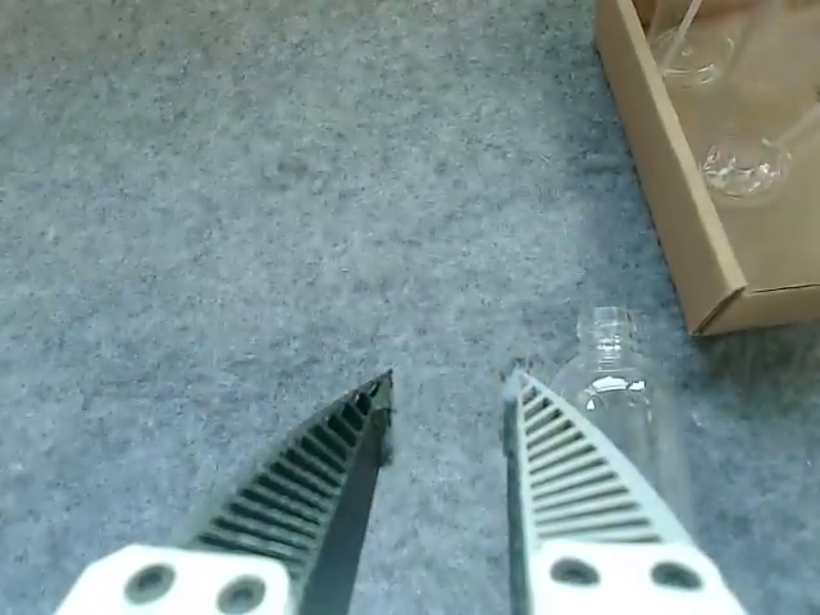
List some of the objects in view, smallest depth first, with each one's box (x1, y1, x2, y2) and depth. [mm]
brown cardboard box: [596, 0, 820, 334]; 175 mm
clear plastic bottle: [550, 308, 696, 534]; 211 mm
clear glass flask: [701, 0, 820, 206]; 239 mm
clear glass flask: [647, 0, 734, 87]; 254 mm

